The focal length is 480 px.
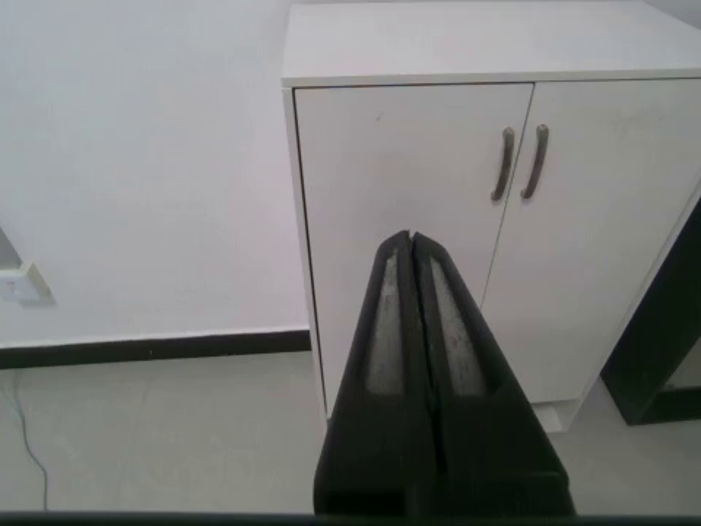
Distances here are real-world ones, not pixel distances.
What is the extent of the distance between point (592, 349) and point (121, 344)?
973mm

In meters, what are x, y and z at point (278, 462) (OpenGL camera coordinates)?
(-0.147, -0.406, -0.973)

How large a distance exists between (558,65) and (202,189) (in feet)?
1.981

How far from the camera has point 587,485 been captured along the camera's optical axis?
934 millimetres

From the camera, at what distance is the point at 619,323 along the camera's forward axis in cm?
75.0

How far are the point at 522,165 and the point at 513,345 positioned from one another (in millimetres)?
348

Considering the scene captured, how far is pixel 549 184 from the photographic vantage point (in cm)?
56.0

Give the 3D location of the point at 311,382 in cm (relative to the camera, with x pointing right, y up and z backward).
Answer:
(-8.8, -27.3, -109.8)

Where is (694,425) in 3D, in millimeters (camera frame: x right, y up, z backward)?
(768, -364, -1022)

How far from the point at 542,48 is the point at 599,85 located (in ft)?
0.242

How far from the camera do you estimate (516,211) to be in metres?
0.581

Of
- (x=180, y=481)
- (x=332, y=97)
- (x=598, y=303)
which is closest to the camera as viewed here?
(x=332, y=97)

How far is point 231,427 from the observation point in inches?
40.42

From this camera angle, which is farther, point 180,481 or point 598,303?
point 180,481

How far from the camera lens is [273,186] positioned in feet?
2.810

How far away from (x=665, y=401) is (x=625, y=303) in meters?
0.420

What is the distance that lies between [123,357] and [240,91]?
707 millimetres

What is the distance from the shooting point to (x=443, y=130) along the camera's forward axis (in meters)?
0.499

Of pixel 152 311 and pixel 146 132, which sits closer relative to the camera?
pixel 146 132

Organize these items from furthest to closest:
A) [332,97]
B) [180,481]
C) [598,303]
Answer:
[180,481] → [598,303] → [332,97]

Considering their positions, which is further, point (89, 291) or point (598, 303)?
point (89, 291)

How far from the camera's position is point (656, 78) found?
0.480 m

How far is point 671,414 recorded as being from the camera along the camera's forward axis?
39.73 inches
